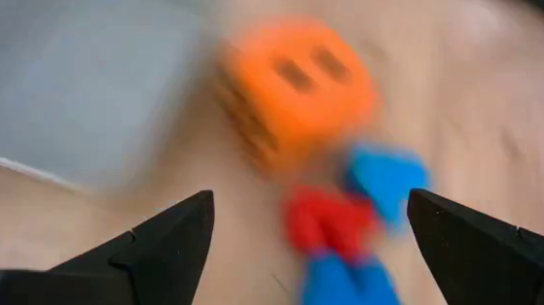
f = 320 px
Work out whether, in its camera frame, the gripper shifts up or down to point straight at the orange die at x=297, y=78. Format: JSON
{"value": "up"}
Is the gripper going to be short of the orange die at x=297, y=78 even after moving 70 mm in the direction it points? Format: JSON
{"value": true}
